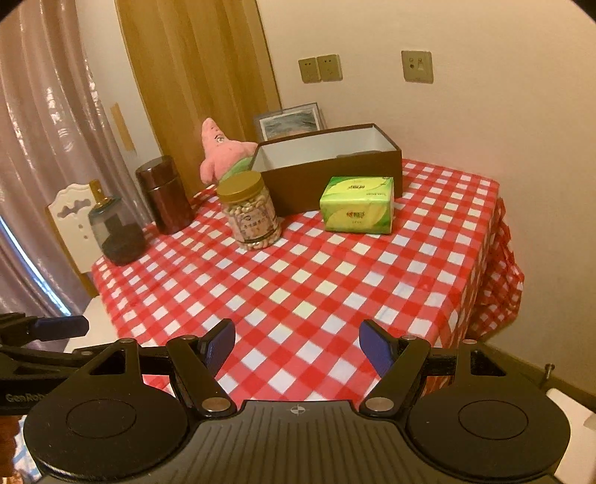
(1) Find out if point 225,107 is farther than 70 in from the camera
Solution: no
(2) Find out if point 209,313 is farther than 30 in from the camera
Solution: no
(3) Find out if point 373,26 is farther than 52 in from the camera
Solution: no
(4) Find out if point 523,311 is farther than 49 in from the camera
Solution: no
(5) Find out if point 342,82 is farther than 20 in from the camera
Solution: yes
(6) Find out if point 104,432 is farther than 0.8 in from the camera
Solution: yes
